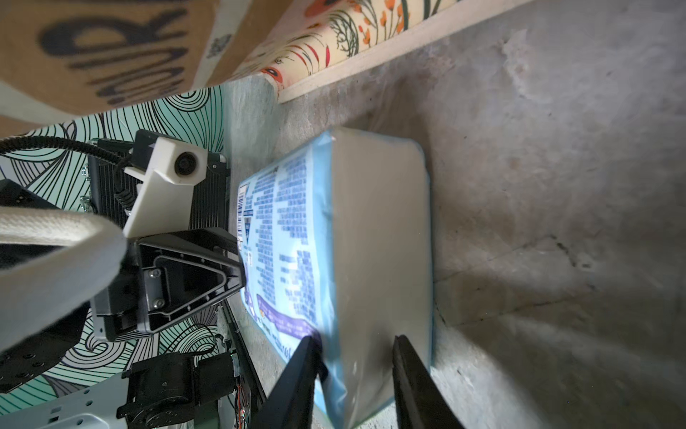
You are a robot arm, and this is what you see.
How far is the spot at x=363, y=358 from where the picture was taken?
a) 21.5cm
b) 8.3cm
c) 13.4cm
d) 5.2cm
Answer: b)
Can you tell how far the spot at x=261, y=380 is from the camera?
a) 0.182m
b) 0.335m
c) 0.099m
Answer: b)
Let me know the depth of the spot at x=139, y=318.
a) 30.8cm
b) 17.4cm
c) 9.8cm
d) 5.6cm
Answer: b)
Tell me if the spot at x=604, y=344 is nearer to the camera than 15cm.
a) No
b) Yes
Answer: b)
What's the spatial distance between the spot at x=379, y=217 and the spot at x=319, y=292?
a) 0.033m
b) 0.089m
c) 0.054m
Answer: a)
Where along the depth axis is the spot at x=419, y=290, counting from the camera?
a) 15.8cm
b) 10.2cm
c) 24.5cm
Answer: b)
